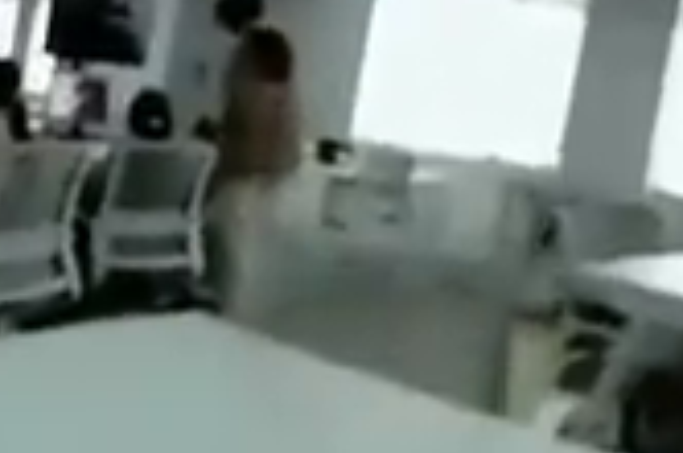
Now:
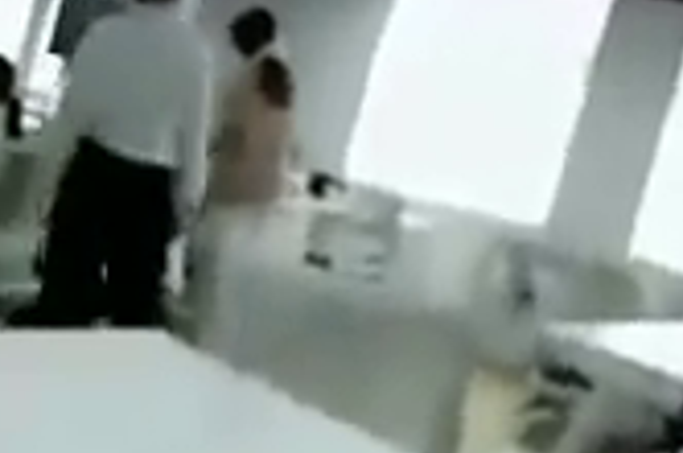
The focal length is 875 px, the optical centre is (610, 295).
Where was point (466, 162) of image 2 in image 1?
[472, 113]
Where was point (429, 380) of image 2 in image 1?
[469, 334]
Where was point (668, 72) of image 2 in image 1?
[667, 4]
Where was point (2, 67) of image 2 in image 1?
[4, 72]
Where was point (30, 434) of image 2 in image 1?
[84, 432]
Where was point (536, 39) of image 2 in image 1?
out of view
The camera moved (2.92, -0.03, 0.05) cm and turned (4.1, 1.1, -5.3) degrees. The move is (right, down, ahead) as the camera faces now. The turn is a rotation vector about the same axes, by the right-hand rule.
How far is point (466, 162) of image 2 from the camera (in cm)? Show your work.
Same point in image 1: (472, 113)
Lens distortion: small
With the camera's turn undone = (472, 113) rotated by (-4.1, -1.1, 5.3) degrees = (471, 164)
Parallax in x = 471 - 466 = 5 px, too small to triangulate
Depth: about 477.8 cm
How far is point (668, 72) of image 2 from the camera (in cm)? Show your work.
Same point in image 1: (667, 4)
Lens distortion: too large to triangulate
Depth: about 450.4 cm
